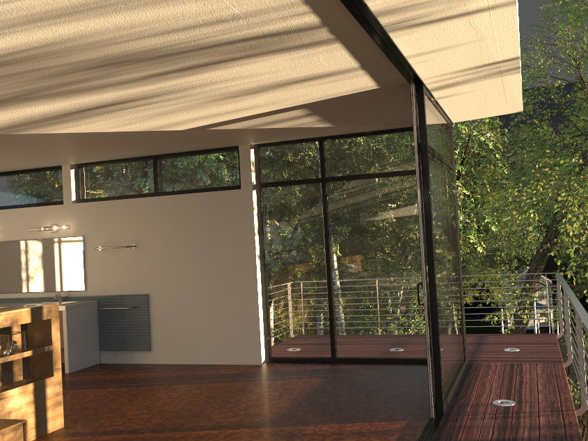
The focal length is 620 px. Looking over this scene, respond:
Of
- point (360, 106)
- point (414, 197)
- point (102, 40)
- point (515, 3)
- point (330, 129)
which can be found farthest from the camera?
point (414, 197)

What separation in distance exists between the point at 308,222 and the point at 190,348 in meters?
2.04

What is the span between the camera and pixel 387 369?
6227 mm

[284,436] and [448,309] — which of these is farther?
[448,309]

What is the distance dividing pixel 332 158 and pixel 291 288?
4.97ft

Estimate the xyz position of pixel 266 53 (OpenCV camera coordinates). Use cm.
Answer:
(-15, -92, 341)

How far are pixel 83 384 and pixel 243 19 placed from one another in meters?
4.87

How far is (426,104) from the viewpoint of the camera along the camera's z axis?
472cm

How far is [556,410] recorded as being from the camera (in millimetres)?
4392

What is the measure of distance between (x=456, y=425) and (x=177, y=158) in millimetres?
4584

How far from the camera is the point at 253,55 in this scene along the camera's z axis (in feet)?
11.2

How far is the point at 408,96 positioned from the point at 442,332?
191 centimetres

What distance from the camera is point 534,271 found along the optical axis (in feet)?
49.7

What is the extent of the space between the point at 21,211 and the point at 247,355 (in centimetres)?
358

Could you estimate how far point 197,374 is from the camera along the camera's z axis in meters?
6.61

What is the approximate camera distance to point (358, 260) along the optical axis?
661 cm

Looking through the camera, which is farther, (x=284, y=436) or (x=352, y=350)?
(x=352, y=350)

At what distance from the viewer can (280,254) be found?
273 inches

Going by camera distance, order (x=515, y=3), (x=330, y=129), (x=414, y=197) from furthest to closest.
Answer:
1. (x=414, y=197)
2. (x=330, y=129)
3. (x=515, y=3)

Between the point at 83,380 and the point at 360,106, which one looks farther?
the point at 83,380

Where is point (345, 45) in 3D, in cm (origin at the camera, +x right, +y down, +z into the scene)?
(30, -101, 352)

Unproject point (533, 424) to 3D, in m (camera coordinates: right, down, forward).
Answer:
(1.64, 1.40, 4.12)

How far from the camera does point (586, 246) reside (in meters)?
38.2
